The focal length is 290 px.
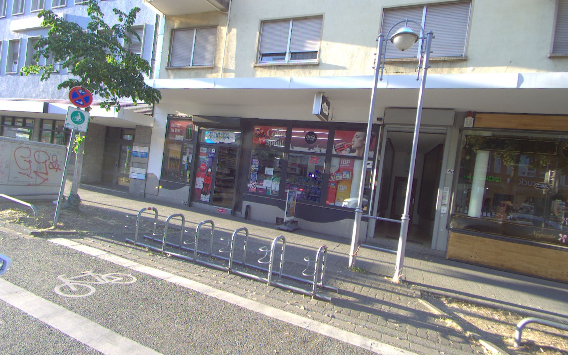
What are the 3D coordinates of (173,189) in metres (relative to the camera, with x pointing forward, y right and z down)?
(11.10, -4.26, 0.16)

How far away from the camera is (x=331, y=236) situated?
8.52m

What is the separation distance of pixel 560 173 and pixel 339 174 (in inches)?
505

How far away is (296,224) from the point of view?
359 inches

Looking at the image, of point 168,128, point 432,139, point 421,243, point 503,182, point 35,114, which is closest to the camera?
point 421,243

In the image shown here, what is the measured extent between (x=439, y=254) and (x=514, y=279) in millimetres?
1561

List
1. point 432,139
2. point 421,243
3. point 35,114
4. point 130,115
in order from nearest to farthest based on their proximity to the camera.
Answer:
1. point 421,243
2. point 432,139
3. point 130,115
4. point 35,114

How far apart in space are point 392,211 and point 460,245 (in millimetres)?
6260

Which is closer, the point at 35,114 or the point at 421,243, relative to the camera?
the point at 421,243

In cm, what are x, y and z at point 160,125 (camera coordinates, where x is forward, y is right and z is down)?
(1145, -489, -227)

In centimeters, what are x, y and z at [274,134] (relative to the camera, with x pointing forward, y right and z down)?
(947, -36, -158)

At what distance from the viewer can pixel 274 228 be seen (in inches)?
343

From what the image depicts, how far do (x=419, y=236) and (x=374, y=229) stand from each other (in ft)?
8.29

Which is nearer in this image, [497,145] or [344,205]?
[497,145]

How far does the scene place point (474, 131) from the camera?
23.9ft

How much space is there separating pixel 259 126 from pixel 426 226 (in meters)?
7.12

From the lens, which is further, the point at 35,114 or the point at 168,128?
the point at 35,114

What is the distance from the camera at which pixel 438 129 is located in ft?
25.1

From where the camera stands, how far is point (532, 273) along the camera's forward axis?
6721 millimetres

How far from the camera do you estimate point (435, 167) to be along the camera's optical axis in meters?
10.3

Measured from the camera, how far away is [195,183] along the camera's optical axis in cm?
1075

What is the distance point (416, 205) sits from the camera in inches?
507

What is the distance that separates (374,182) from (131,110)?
393 inches
